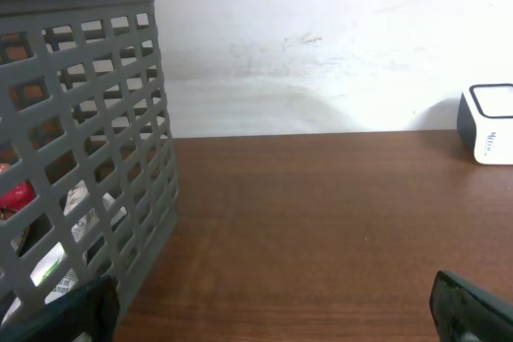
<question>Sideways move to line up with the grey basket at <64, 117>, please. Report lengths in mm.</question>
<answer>Estimate: 130 mm left.</answer>
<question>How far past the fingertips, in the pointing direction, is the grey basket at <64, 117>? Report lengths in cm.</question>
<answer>12.0 cm in the pointing direction.</answer>
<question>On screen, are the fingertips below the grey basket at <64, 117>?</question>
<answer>Yes.</answer>
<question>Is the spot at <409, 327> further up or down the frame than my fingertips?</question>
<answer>The spot at <409, 327> is further down in the frame.</answer>
